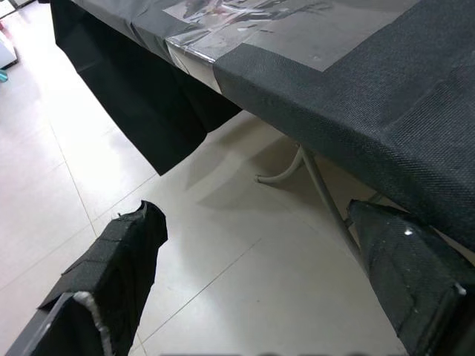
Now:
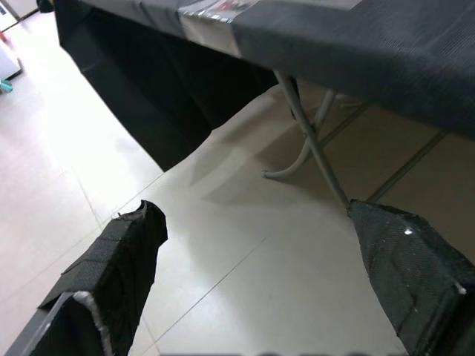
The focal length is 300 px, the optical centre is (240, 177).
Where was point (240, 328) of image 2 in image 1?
[226, 332]
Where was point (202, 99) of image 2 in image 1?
[197, 102]
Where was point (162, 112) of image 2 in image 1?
[157, 114]
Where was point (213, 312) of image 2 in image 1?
[200, 315]
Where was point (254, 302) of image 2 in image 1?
[242, 307]
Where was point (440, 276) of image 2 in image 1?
on the gripper
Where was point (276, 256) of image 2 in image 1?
[265, 261]
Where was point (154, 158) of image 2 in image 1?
[147, 159]
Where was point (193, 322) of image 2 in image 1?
[180, 325]
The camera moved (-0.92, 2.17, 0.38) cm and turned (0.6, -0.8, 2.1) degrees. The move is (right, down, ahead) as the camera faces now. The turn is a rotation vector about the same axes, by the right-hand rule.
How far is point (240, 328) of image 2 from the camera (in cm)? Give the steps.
Match in image 1: (226, 332)
Lens distortion: small
Without the rotation = (226, 332) rotated by (-0.6, 0.8, -2.1) degrees = (236, 336)
Disparity in y = 336 − 328 = 8 px, too small to triangulate
Depth ≈ 74.0 cm
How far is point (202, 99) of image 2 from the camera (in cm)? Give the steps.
Match in image 1: (197, 102)
Lens distortion: small
Without the rotation = (197, 102) rotated by (-0.6, 0.8, -2.1) degrees = (199, 107)
Disparity in y = 107 − 99 = 8 px, too small to triangulate
Depth ≈ 88.4 cm
